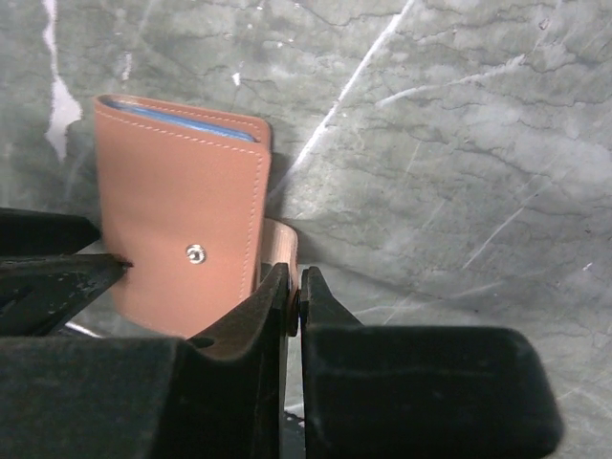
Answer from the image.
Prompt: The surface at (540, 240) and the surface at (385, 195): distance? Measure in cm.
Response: 5.8cm

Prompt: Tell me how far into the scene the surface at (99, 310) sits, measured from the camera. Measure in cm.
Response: 21.7cm

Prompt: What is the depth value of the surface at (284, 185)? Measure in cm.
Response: 15.4cm

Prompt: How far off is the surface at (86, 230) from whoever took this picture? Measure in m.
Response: 0.186m

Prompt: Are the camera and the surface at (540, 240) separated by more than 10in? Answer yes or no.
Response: no

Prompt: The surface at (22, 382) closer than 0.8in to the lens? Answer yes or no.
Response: no

